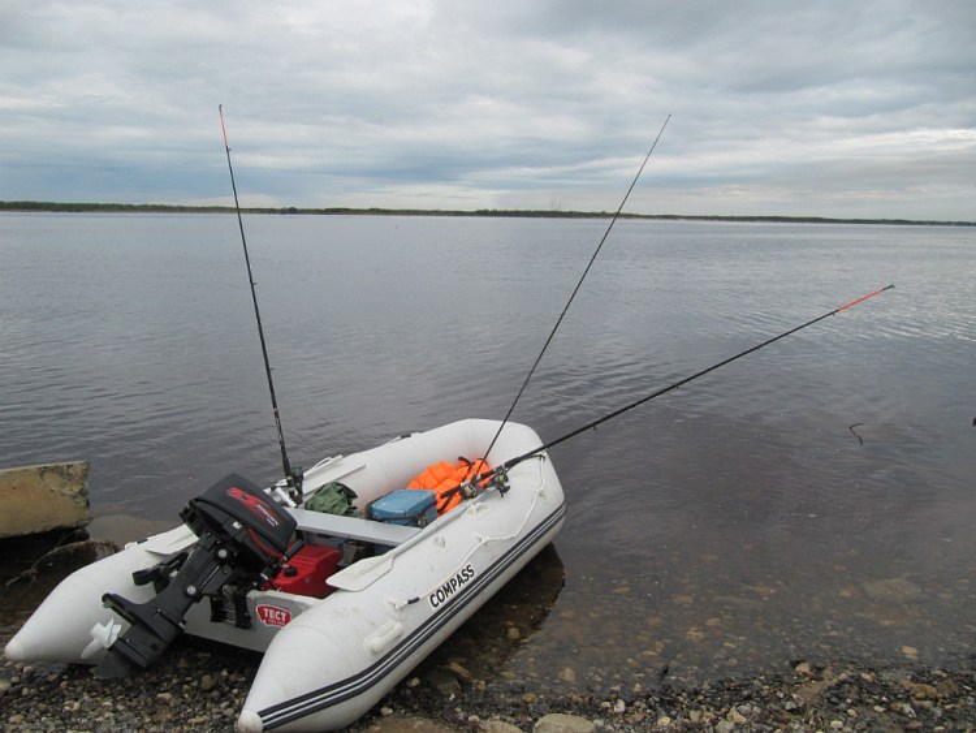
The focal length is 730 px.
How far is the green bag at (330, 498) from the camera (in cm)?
535.2
